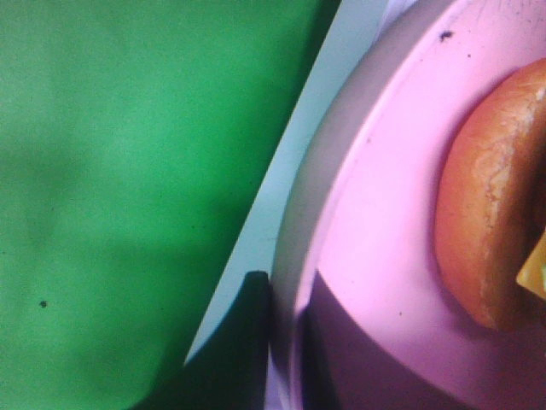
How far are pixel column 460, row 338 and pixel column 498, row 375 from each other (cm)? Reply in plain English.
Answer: approx 2.4 centimeters
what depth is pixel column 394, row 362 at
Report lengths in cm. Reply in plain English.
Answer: About 7.5 centimeters.
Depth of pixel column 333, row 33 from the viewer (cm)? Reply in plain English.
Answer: Estimated at 18.2 centimeters.
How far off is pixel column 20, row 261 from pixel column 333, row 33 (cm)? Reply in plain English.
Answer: Close to 14.8 centimeters.
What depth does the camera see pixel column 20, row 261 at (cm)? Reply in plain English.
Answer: 14.8 centimeters, roughly.
